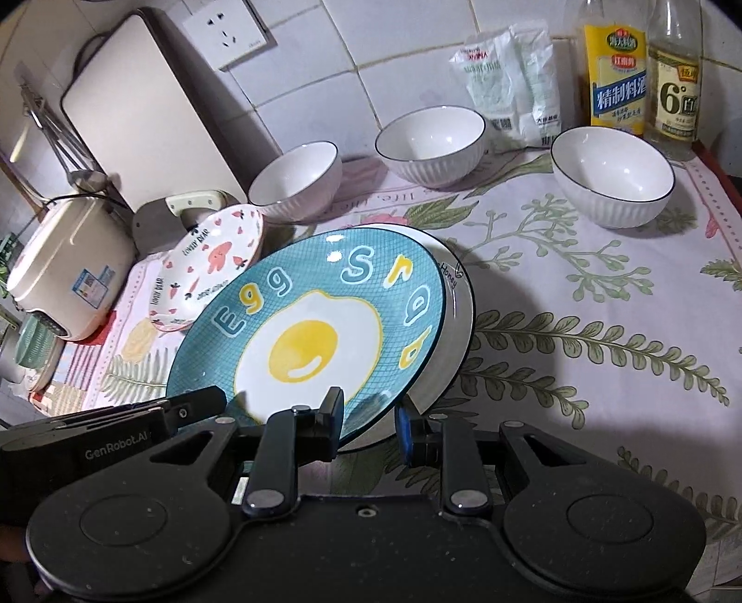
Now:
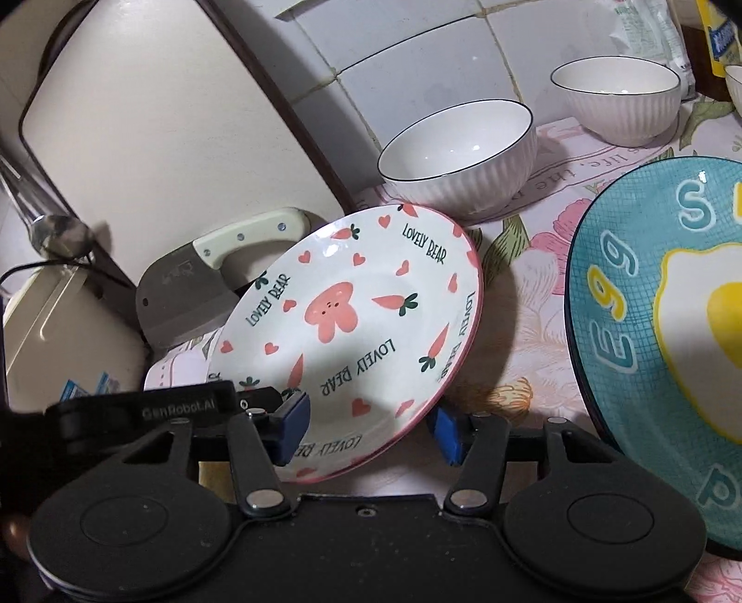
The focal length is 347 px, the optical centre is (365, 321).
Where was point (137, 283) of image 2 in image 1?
[134, 211]
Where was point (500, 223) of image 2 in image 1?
[306, 227]
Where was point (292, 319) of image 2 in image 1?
[203, 256]
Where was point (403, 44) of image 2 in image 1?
[296, 91]
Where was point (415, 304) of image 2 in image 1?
[244, 265]
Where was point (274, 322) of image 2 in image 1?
[195, 255]
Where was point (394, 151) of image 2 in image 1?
[270, 170]
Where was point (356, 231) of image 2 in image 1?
[242, 214]
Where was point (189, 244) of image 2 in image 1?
[163, 199]
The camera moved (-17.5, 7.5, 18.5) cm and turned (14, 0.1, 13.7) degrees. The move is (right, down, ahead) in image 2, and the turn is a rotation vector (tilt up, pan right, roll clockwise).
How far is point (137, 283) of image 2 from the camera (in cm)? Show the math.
Same point in image 1: (134, 211)
Lens distortion: too large to triangulate
Estimated depth ≈ 33.8 cm
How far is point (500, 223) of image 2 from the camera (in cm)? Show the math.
Same point in image 1: (306, 227)
Lens distortion: too large to triangulate
Estimated depth ≈ 21.7 cm
